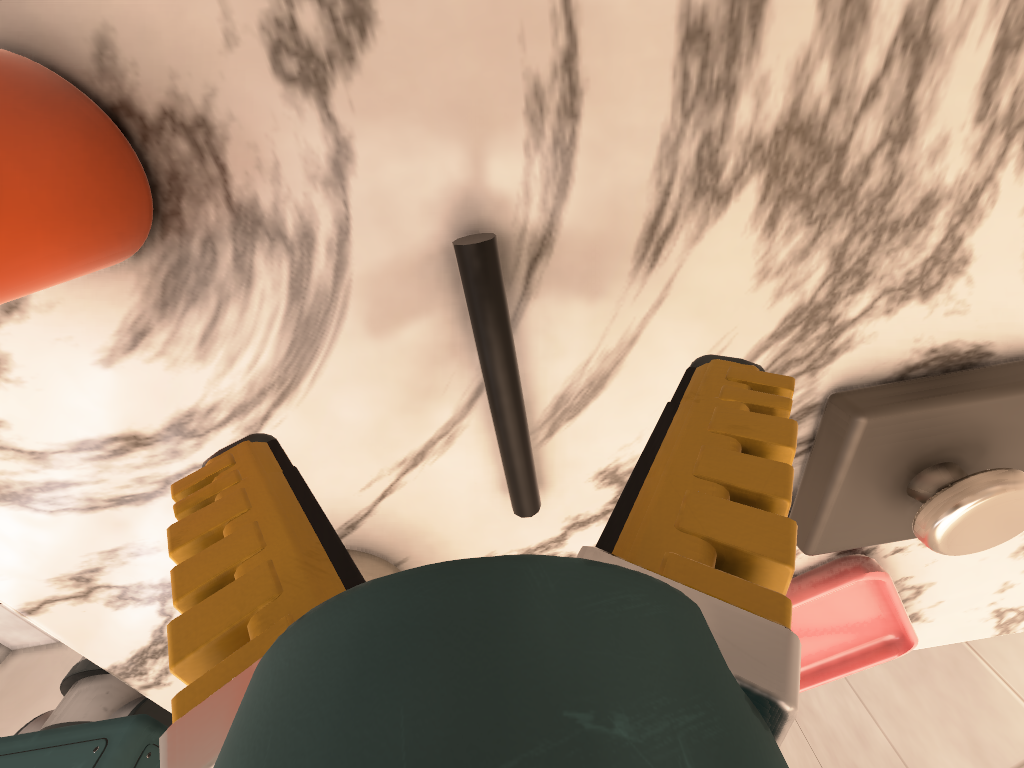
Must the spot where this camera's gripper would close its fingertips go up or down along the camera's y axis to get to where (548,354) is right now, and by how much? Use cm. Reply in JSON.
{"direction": "up", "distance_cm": 2.9}

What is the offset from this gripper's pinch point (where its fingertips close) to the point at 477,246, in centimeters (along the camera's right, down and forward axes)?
(-0.5, -6.2, 1.7)

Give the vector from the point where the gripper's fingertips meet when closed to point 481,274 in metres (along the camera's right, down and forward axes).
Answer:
(-0.004, -0.054, 0.022)

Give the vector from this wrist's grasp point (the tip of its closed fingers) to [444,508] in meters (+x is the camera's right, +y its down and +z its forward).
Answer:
(-0.031, 0.054, 0.104)

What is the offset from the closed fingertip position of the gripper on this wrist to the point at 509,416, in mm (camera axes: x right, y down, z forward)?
(6, -2, 55)

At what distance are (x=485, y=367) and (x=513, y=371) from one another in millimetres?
12

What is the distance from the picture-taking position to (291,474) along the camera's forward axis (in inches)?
3.68

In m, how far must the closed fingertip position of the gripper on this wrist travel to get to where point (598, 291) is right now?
0.082

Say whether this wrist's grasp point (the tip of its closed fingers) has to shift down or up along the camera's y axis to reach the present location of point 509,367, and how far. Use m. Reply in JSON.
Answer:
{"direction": "up", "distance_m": 0.022}

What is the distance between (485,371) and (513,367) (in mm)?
12

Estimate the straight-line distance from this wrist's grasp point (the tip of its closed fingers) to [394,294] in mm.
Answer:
75

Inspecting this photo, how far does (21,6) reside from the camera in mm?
107

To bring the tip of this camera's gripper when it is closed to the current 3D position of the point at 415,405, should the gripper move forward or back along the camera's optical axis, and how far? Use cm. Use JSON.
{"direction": "forward", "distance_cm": 6.7}

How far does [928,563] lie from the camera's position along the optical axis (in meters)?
0.293

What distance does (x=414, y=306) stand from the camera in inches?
6.26

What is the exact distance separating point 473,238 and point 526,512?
13.6 centimetres

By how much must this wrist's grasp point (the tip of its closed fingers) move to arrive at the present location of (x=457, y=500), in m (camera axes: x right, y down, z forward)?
(-0.023, 0.049, 0.102)

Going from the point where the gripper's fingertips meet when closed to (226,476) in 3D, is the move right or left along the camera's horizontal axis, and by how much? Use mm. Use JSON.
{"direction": "left", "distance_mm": 60}

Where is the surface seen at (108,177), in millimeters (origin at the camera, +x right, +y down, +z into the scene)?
(-115, -59, 113)

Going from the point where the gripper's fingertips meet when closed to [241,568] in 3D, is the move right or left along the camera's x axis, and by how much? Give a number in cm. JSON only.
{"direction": "left", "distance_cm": 4.1}
